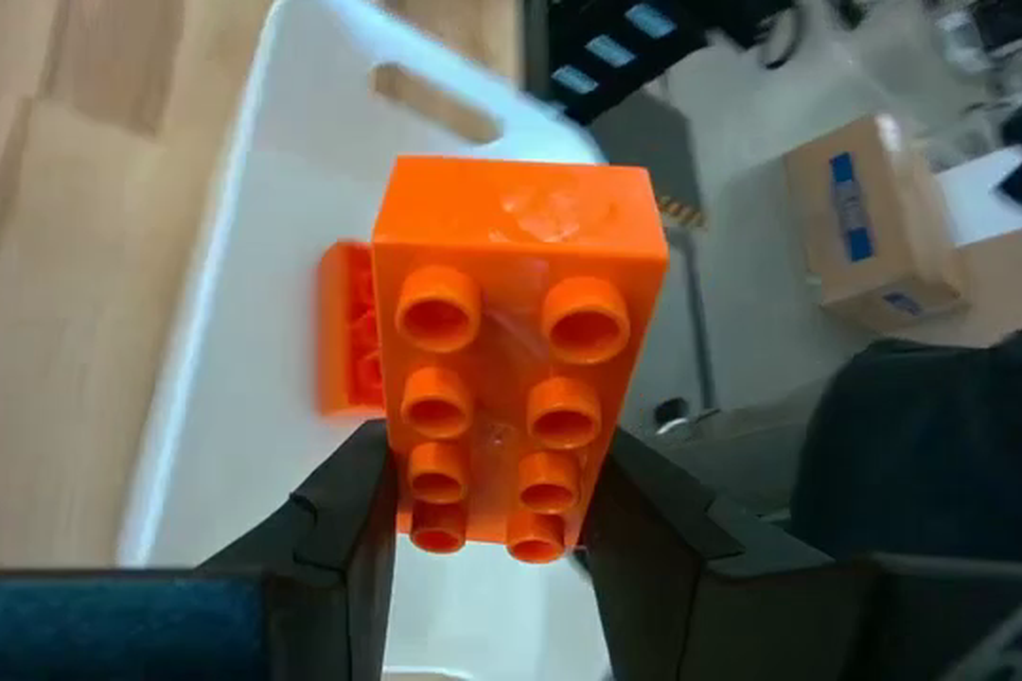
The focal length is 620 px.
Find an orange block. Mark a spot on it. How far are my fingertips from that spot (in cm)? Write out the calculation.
Where the fingertips would meet: pixel (489, 453), depth ≈ 11.0 cm
Orange block: pixel (523, 246), depth ≈ 6.6 cm
Ahead = object depth − fingertip depth = 6.6 − 11.0 = -4.4 cm
Right of the fingertips ≈ 0.0 cm
Down from the fingertips ≈ -3.0 cm
Total distance = √(ahead² + right² + down²) = √((-4.4)² + 0.0² + (-3.0)²) = 5.3 cm
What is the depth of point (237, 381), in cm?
22.1
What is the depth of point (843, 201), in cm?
252.7
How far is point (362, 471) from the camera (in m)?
0.083
